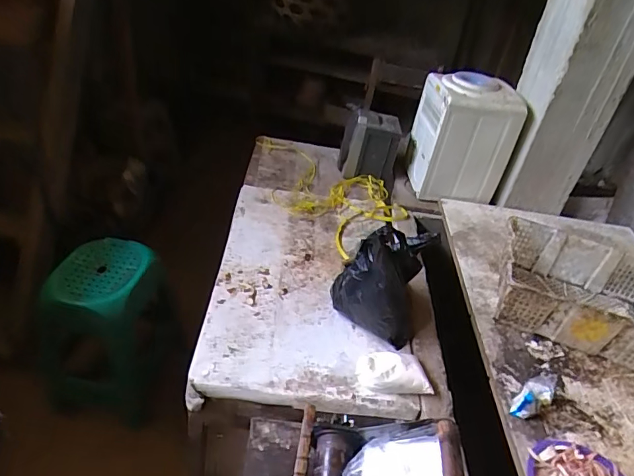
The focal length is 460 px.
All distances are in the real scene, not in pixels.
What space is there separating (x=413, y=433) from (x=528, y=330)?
0.74 metres

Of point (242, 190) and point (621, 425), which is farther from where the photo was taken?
point (242, 190)

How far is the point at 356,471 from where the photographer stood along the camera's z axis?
0.62 meters

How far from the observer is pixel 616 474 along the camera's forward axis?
2.941ft

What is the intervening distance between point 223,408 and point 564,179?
1482mm

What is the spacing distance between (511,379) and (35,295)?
1606mm

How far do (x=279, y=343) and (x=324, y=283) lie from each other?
0.27 metres

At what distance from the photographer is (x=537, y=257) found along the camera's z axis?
1479 millimetres

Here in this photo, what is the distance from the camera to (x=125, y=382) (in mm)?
1671

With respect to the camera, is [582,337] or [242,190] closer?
[582,337]

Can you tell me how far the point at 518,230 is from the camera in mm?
1458

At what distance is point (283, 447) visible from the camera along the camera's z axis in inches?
35.87

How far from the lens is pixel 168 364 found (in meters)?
1.69

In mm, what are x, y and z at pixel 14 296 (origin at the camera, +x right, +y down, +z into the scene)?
(-1099, 211, 1649)

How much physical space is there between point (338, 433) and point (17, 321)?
1.47 metres

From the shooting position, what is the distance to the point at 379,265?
1075 mm

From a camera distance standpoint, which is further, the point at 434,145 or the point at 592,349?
the point at 434,145

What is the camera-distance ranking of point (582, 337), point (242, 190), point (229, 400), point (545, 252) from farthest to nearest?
point (242, 190), point (545, 252), point (582, 337), point (229, 400)

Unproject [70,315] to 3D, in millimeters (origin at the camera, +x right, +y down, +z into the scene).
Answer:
(-899, 282, 1655)

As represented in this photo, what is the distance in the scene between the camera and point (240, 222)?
1498 mm

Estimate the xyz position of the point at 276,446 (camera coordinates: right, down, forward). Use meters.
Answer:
(-0.082, 0.415, 0.911)

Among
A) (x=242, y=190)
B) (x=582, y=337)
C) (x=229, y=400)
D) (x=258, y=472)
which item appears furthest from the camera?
(x=242, y=190)

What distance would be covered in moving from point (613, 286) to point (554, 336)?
376 mm
